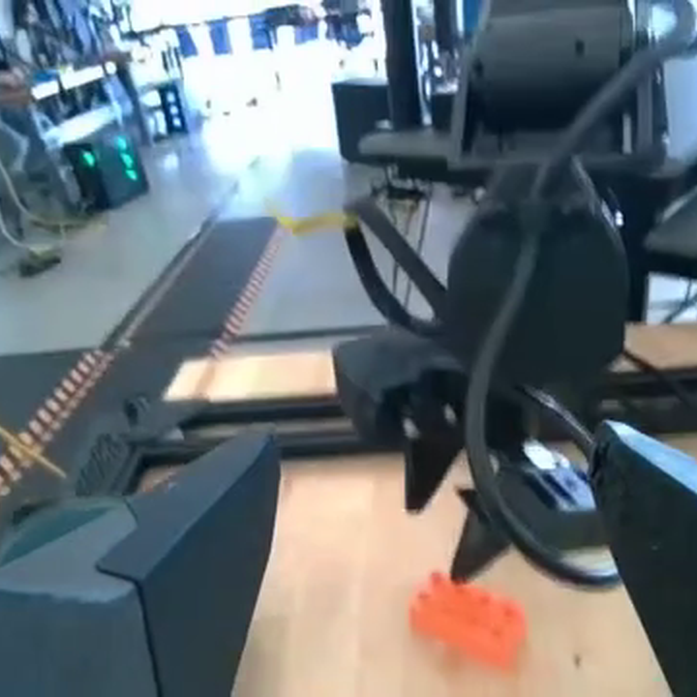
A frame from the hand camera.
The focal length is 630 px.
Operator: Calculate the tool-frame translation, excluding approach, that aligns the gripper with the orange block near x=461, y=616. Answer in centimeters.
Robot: right: 4.1 cm / down: 21.7 cm
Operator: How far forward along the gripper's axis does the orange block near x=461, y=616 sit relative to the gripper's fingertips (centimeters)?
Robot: approx. 20.0 cm
